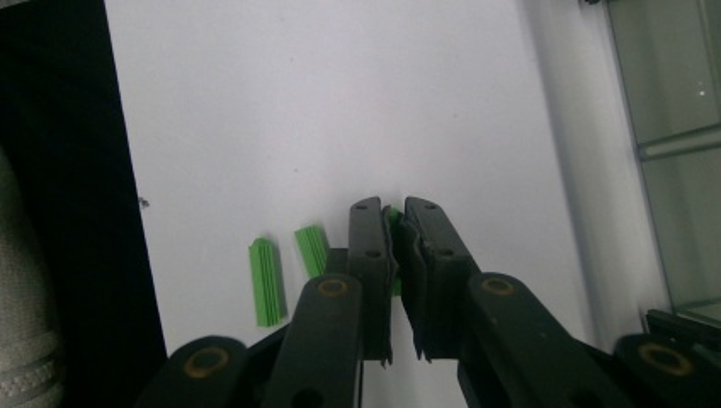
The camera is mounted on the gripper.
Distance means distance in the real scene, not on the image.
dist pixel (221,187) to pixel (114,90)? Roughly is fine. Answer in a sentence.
It's about 15 centimetres.
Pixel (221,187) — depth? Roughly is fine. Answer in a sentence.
I'd say 11 centimetres.
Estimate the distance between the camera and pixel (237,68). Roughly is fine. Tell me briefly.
Close to 11 centimetres.
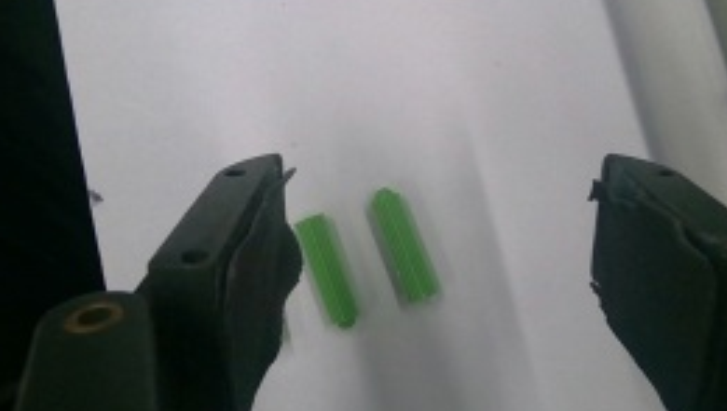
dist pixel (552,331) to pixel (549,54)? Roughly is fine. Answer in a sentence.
It's about 6 centimetres.
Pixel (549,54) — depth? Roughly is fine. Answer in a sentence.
I'd say 14 centimetres.
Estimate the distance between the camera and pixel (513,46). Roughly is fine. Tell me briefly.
Close to 14 centimetres.
